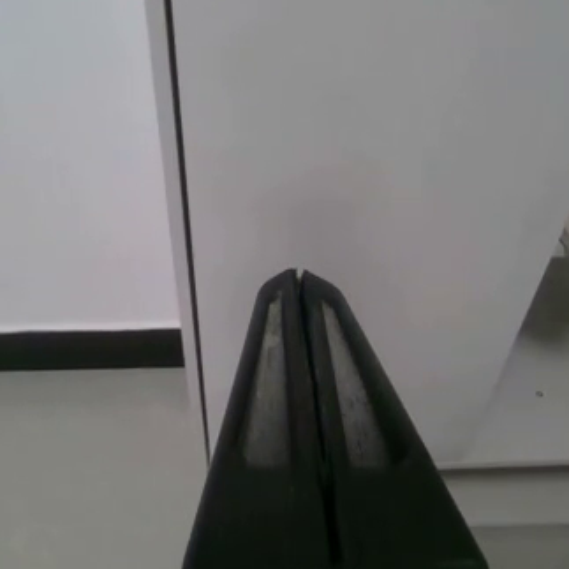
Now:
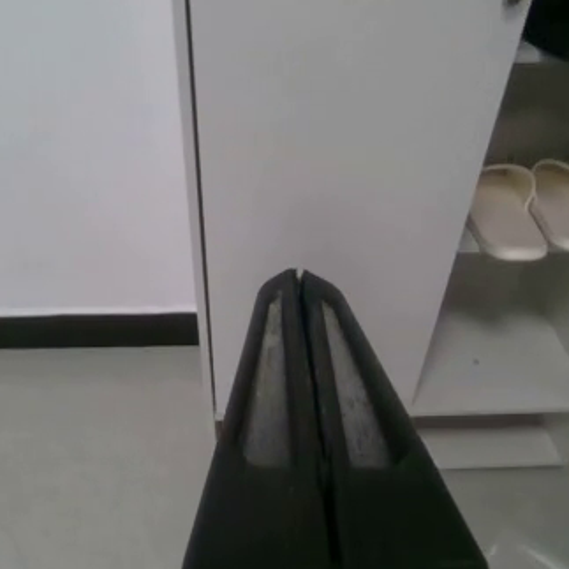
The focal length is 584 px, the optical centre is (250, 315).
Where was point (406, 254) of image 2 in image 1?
[476, 262]
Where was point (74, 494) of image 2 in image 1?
[32, 561]
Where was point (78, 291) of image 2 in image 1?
[42, 303]
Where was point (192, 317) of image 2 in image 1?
[177, 334]
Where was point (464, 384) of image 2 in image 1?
[527, 425]
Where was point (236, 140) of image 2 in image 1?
[231, 85]
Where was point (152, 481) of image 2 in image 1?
[130, 544]
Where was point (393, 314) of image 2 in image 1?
[451, 344]
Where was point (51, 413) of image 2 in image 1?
[9, 453]
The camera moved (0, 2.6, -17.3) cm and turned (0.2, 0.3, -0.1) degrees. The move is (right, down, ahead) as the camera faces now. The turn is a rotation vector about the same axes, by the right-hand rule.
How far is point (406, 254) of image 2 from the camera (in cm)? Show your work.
In image 1: (476, 262)
Lens distortion: small
With the camera's turn undone = (476, 262) rotated by (-0.2, -0.3, 0.1) degrees = (473, 265)
Disparity in x = 473 - 406 = 67 px
Pixels from centre = 473 - 250 = 223 px
Depth = (focal length * move right - pixels from centre * move ahead) / disparity = (584 * 0 - 223 * (-17.3)) / 67 = (0 - (-3857.9)) / 67 = 3857.9 / 67 = 57.6 cm
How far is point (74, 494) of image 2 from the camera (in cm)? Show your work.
In image 1: (32, 561)
Lens distortion: small
With the camera's turn undone = (32, 561) rotated by (-0.2, -0.3, 0.1) degrees = (28, 564)
Disparity in y = 564 - 494 = 70 px
Pixels from centre = 564 - 315 = 249 px
Depth = (focal length * move down - pixels from centre * move ahead) / disparity = (584 * 2.6 - 249 * (-17.3)) / 70 = (1518.4 - (-4307.7)) / 70 = 5826.1 / 70 = 83.2 cm
